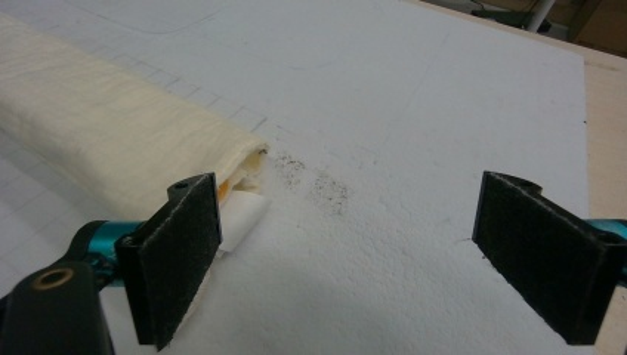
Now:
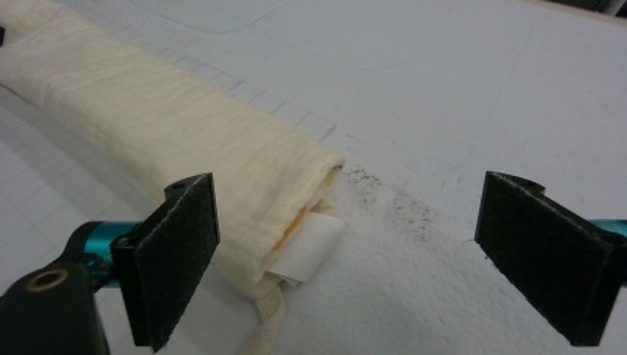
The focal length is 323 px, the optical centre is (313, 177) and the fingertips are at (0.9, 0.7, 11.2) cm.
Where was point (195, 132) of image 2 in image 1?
[126, 122]
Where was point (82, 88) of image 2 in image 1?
[4, 80]
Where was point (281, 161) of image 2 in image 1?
[207, 146]
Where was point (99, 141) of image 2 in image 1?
[23, 130]
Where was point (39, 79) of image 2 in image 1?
out of view
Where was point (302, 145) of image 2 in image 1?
[227, 132]
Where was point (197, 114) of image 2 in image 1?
[127, 105]
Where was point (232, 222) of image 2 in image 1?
[156, 198]
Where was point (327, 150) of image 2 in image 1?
[250, 135]
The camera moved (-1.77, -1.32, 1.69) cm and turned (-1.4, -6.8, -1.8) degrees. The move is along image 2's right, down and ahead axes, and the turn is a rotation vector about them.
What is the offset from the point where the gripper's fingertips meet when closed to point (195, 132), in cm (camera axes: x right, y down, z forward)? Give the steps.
In image 1: (126, 122)
Lens distortion: small
Without the rotation = (126, 122) rotated by (1.4, 6.8, 1.8) degrees = (175, 112)
Disparity in x = 175 - 195 = -20 px
Pixels from centre = 175 - 313 = -138 px
Depth = (focal length × move right - pixels from centre × move ahead) / disparity = (323 × (-1.77) - (-138) × 1.69) / (-20) = (-571.71 - (-233.22)) / (-20) = -338.49 / (-20) = 16.9 cm
Right of the camera = (x - centre x) × depth / focal length = (195 - 313) × 16.9 / 323 = -6.2 cm
Down from the camera = (y - centre y) × depth / focal length = (132 - 177) × 16.9 / 323 = -2.4 cm
From the fingertips = (right, down, depth) - fingertips = (-6.2, -2.4, 16.9) - (0.9, 0.7, 11.2) = (-7.1, -3.1, 5.7) cm
Is that point where the fingertips would close? no
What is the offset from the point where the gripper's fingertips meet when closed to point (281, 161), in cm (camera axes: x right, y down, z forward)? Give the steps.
In image 1: (207, 146)
Lens distortion: small
Without the rotation = (207, 146) rotated by (1.4, 6.8, 1.8) degrees = (249, 136)
Disparity in x = 249 - 281 = -32 px
Pixels from centre = 249 - 313 = -64 px
Depth = (focal length × move right - pixels from centre × move ahead) / disparity = (323 × (-1.77) - (-64) × 1.69) / (-32) = (-571.71 - (-108.16)) / (-32) = -463.55 / (-32) = 14.5 cm
Right of the camera = (x - centre x) × depth / focal length = (281 - 313) × 14.5 / 323 = -1.4 cm
Down from the camera = (y - centre y) × depth / focal length = (161 - 177) × 14.5 / 323 = -0.7 cm
From the fingertips = (right, down, depth) - fingertips = (-1.4, -0.7, 14.5) - (0.9, 0.7, 11.2) = (-2.3, -1.4, 3.3) cm
Is that point where the fingertips would close? no
